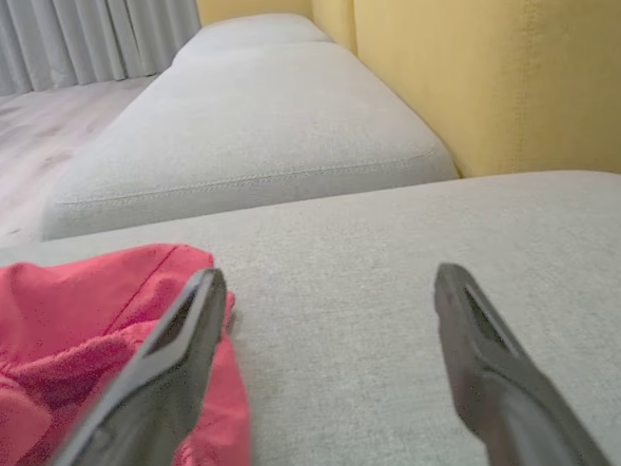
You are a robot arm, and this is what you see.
**Question:** Q: distance between the spot at [588, 34] and the spot at [427, 207] (cm)? Round it. Number only.
**Answer:** 29

**Question:** Q: distance between the spot at [8, 94] and the spot at [104, 17] (cm)? Round it. Number only.
**Answer:** 85

**Question:** Q: distance between the spot at [93, 311] and the spot at [148, 62] (cm)? Round it. Number only.
**Answer:** 372

**Question:** Give the depth of the spot at [490, 80] relative to the camera. Use cm. Round it. Number only.
**Answer:** 62

**Question:** Tell me if the spot at [104, 17] is beyond 670 cm from the camera. Yes or no?
**Answer:** No

**Question:** What depth does the camera see the spot at [8, 94] at (cm)? Round it. Number only.
**Answer:** 355

